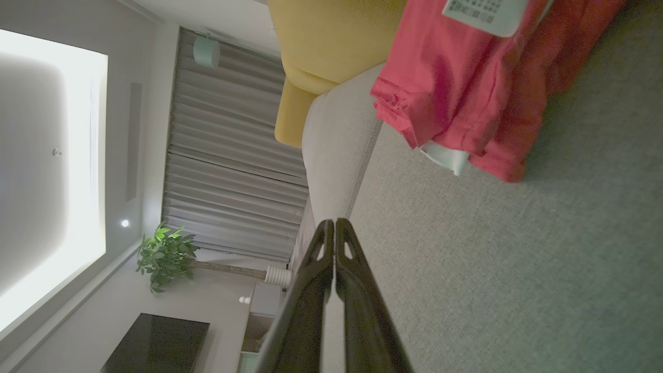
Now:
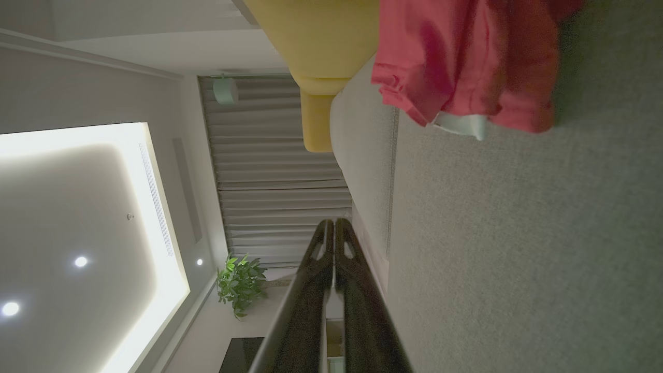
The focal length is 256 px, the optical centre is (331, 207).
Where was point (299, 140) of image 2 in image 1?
[268, 126]
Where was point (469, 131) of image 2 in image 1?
[449, 165]
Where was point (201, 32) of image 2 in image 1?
out of view
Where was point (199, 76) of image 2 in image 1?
[181, 27]
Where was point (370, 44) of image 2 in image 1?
[367, 59]
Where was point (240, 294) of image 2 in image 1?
[162, 268]
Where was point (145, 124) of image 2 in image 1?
[105, 57]
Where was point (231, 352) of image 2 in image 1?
[136, 328]
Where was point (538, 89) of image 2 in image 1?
[518, 146]
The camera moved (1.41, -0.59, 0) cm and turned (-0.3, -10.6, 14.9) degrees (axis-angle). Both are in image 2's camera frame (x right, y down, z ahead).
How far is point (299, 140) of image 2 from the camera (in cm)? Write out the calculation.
In image 1: (268, 126)
Lens distortion: small
With the camera's turn undone = (268, 126) rotated by (0.3, 10.6, -14.9) degrees = (298, 140)
Shift in x = 298 - 299 = -1 px, too small to triangulate
Estimated depth ≈ 365.9 cm
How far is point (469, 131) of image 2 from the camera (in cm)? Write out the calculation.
In image 1: (449, 165)
Lens distortion: small
With the camera's turn undone = (449, 165) rotated by (0.3, 10.6, -14.9) degrees = (495, 120)
Shift in x = 495 - 469 = 26 px
Pixels from centre = 495 - 331 = 164 px
Depth = (focal length × move right - pixels from centre × move ahead) / shift = (256 × 1.41 - 164 × 0) / 26 = (360.96 - 0) / 26 = 360.96 / 26 = 13.9 cm
